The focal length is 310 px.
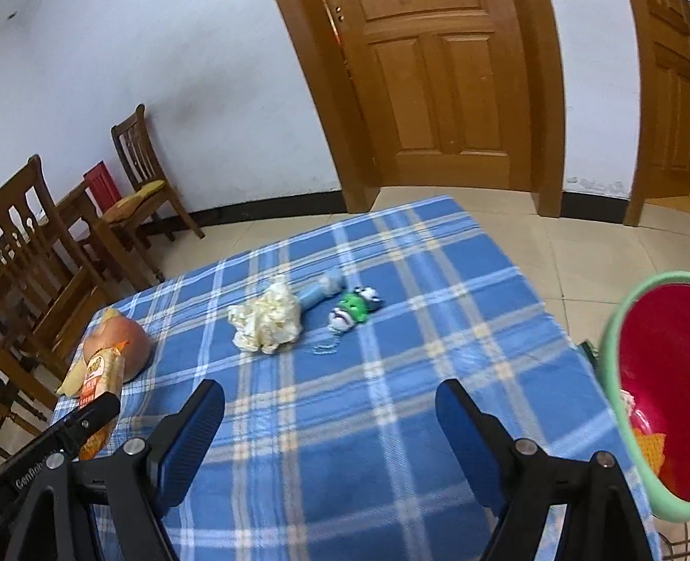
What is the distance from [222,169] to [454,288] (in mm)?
1598

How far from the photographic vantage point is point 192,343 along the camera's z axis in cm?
28.1

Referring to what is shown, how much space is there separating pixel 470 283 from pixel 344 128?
115.5 cm

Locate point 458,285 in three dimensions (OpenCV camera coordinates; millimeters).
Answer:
(96, 3, 254)

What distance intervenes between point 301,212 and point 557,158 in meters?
1.239

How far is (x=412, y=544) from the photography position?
0.396 ft

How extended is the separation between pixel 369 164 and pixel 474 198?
1.710 feet

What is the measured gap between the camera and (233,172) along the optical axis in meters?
1.525

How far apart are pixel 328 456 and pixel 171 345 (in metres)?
0.212

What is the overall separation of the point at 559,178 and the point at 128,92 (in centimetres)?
220.3

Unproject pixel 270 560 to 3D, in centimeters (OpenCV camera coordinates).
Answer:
(-4.2, 16.4, 12.5)

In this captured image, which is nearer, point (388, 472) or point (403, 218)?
point (388, 472)

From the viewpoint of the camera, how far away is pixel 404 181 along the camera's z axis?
1521mm

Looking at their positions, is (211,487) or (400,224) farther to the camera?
(400,224)

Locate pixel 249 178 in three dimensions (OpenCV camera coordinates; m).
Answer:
(-0.494, -0.540, 1.527)

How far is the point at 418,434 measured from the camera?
0.171 metres

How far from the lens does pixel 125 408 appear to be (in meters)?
0.236

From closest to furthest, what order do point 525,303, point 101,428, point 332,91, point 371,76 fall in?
point 101,428, point 525,303, point 332,91, point 371,76

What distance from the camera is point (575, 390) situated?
157 millimetres

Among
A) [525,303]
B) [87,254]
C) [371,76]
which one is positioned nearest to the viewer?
[525,303]

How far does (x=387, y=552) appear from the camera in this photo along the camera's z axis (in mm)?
120

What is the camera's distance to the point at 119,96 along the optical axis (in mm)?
1249

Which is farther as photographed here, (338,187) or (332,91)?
(338,187)
